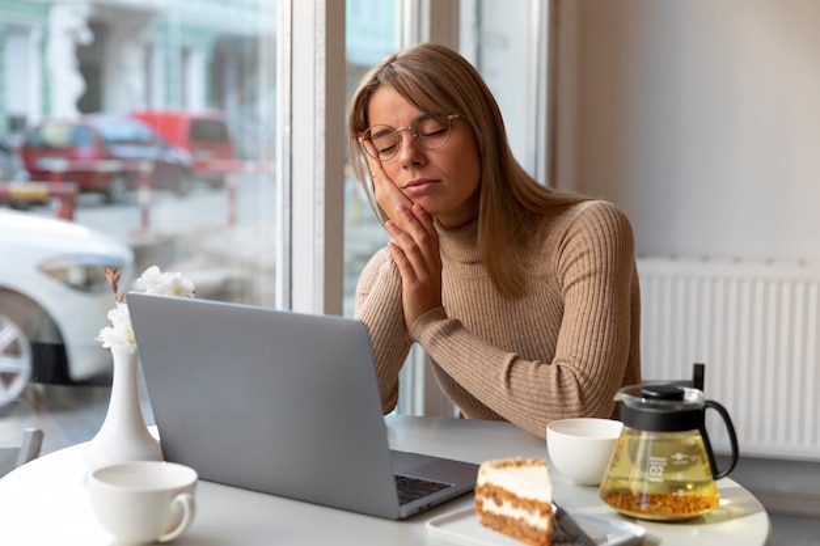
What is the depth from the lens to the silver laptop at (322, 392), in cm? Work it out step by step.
Opposite edges: (150, 400), (478, 466)
Actual size parallel to the image plane ~ 33.1 cm
Size in pixels = sqrt((478 - 150)**2 + (466 - 400)**2) = 335 px
Focal length ~ 1050 px
Depth = focal length * actual size / size in pixels = 1050 * 33.1 / 335 = 103.7 cm
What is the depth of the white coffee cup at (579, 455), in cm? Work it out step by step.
Opposite edges: (546, 428), (621, 428)
Actual size parallel to the image plane ~ 8.2 cm
Size in pixels = 621 - 546 = 75 px
Depth = focal length * actual size / size in pixels = 1050 * 8.2 / 75 = 114.8 cm
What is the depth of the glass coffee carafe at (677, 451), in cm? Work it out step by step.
Opposite edges: (611, 456), (739, 456)
Actual size parallel to the image plane ~ 12.2 cm
Size in pixels = 739 - 611 = 128 px
Depth = focal length * actual size / size in pixels = 1050 * 12.2 / 128 = 100.1 cm
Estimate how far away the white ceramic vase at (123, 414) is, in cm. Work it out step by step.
Opposite edges: (113, 346), (126, 461)
Actual size parallel to the image plane ~ 12.8 cm
Size in pixels = sqrt((126 - 113)**2 + (461 - 346)**2) = 116 px
Depth = focal length * actual size / size in pixels = 1050 * 12.8 / 116 = 115.9 cm
